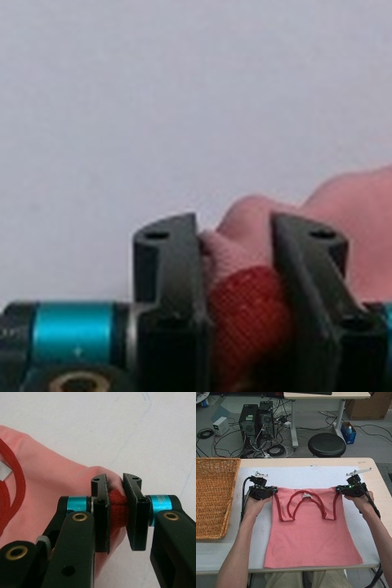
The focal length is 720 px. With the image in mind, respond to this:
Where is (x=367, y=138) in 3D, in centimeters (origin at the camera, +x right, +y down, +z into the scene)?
(5.0, -1.7, 21.8)

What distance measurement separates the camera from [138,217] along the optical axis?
182 millimetres

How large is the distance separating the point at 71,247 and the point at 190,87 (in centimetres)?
6.7

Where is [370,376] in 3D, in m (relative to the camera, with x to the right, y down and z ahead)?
(0.019, 0.020, 0.078)

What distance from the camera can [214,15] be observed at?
23.9cm

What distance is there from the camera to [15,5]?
0.222 meters

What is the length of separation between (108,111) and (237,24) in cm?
6.0

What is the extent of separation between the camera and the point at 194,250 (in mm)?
97

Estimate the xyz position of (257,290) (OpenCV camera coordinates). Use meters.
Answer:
(0.008, 0.012, 0.093)

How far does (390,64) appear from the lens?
0.242 m

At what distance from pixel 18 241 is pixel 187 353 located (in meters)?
0.102

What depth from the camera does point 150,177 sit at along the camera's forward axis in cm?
19.1

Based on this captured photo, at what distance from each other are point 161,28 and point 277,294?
153mm

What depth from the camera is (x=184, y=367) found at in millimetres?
78

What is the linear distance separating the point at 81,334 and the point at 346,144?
0.146 metres

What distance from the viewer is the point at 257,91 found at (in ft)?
0.724

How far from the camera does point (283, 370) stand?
0.294 ft
